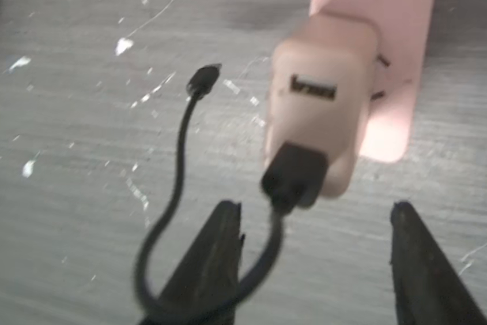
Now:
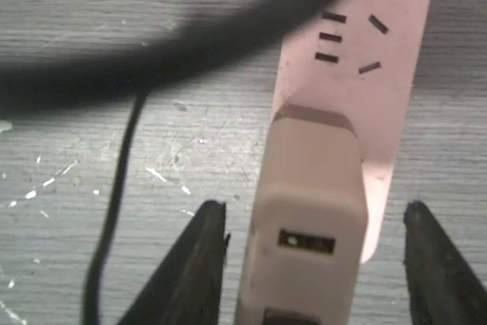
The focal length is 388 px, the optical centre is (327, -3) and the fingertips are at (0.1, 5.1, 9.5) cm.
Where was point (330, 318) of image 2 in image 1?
[335, 152]
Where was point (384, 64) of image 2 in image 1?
out of view
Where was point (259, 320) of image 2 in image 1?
[277, 149]
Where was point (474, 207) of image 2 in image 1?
out of view
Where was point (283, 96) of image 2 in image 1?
[318, 4]
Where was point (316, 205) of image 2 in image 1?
[321, 58]
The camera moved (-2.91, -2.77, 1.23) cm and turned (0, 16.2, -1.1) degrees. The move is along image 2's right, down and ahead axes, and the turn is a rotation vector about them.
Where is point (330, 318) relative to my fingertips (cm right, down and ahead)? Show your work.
Same point in image 1: (335, 152)
Lens distortion: small
With the camera's turn undone = (335, 152) rotated by (0, -16.2, 1.1) degrees = (220, 157)
Parallax in y = 157 - 318 = -161 px
Pixels from centre = 157 - (-3) = 160 px
Depth = (focal length * move down - pixels from centre * move ahead) / parallax = (388 * (-2.77) - 160 * 1.23) / (-161) = (-1074.76 - 196.8) / (-161) = -1271.56 / (-161) = 7.9 cm
Right of the camera ~ 0.1 cm
Down from the camera ~ 6.1 cm
From the fingertips = (right, down, depth) - fingertips = (0.1, 6.1, 7.9) - (0.1, 5.1, 9.5) = (0.0, 1.0, -1.6) cm
Between the fingers? yes
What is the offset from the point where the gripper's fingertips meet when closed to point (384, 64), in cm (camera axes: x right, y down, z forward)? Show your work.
Same point in image 1: out of view, so can't triangulate
Estimated depth ~ 12.0 cm
Right of the camera ~ 1.8 cm
Down from the camera ~ 1.9 cm
From the fingertips = (right, down, depth) - fingertips = (1.8, 1.9, 12.0) - (0.1, 5.1, 9.5) = (1.7, -3.2, 2.5) cm
Between the fingers? no
